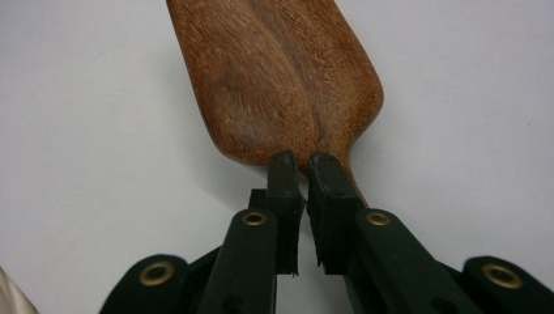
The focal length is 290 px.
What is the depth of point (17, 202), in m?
0.149
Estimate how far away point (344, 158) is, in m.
0.098
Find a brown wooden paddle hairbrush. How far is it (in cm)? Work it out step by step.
Location: (288, 88)
Endpoints: (194, 86), (380, 86)
Size in the image = 380 − 194 = 186 px
Real size ≈ 8.2 cm
Depth = focal length × real size / size in the image = 290 × 8.2 / 186 = 12.8 cm
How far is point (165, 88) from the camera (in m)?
0.180
